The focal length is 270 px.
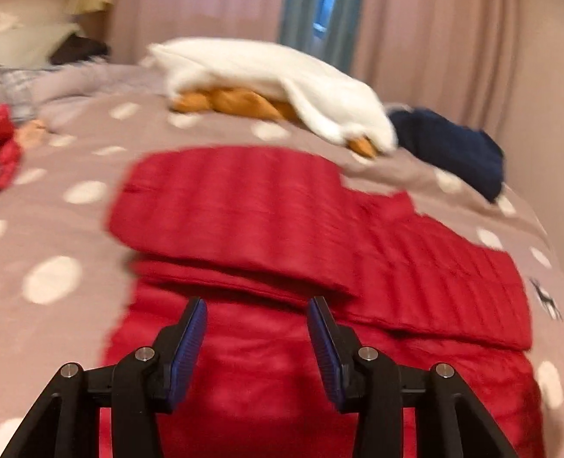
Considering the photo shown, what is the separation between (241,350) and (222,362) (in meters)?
0.015

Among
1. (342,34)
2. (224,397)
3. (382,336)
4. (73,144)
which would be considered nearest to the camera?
(224,397)

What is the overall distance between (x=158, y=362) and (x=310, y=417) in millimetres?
100

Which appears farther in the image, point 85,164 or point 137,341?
point 85,164

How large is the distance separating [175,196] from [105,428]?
172 mm

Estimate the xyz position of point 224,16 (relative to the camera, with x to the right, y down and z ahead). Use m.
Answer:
(-0.257, -1.047, 0.982)

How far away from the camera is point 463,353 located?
173 millimetres

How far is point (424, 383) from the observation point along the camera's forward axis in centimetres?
6.7

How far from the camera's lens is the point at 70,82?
0.558 meters

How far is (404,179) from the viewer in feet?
1.543

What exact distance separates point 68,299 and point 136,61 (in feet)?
4.845

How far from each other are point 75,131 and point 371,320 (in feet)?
2.460

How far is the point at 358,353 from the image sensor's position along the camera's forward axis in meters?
0.077

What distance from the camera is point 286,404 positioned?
129mm

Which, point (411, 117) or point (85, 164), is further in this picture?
point (411, 117)

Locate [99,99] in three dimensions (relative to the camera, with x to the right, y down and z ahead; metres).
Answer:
(-0.522, -0.385, 0.580)

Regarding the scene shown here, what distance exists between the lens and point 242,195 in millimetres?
202

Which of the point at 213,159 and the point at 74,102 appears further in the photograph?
the point at 74,102

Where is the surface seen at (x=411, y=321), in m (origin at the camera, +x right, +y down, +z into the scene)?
(0.110, 0.076, 0.197)

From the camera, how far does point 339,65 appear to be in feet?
3.428

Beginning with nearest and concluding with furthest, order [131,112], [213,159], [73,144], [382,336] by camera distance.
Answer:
[382,336] → [213,159] → [73,144] → [131,112]

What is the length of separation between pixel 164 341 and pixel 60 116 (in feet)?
2.790

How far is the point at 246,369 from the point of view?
148 mm
